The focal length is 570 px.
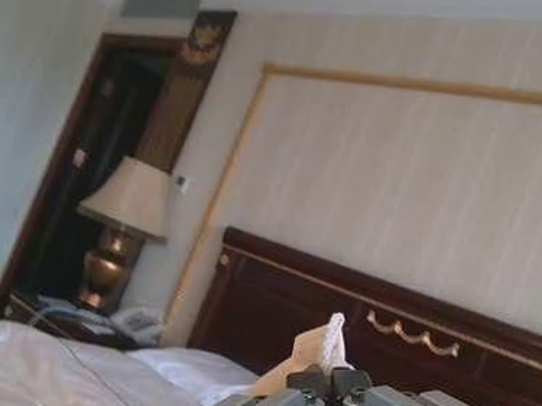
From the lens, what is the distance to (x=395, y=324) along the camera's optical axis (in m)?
1.96

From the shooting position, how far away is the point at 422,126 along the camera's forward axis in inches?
87.49

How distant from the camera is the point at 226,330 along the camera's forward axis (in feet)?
7.88

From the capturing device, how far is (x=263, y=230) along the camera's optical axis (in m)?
2.52

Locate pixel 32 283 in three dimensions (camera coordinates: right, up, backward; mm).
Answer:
(-1515, -519, -3644)

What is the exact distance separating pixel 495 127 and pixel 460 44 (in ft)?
1.34

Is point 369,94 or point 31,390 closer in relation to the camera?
point 31,390

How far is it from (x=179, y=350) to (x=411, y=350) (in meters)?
0.86

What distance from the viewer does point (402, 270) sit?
2.07 meters

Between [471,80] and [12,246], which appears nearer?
[471,80]

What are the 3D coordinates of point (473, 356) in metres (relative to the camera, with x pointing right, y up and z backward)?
(0.652, -0.492, -1.772)

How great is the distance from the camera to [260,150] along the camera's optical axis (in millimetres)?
2685

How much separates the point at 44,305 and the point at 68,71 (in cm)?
189.2

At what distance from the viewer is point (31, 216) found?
369.3 centimetres

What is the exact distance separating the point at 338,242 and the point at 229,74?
118.9cm

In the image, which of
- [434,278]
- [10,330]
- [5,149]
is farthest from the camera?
[5,149]

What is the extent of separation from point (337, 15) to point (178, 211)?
3.957 ft

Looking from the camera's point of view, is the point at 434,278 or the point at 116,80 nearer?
the point at 434,278

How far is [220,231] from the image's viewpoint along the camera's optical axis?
8.751 ft

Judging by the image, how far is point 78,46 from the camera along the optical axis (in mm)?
3782

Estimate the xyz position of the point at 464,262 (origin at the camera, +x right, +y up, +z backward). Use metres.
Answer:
(0.675, -0.206, -1.947)

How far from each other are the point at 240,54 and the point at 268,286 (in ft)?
4.22

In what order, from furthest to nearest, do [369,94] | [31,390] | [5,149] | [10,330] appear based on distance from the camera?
1. [5,149]
2. [369,94]
3. [10,330]
4. [31,390]
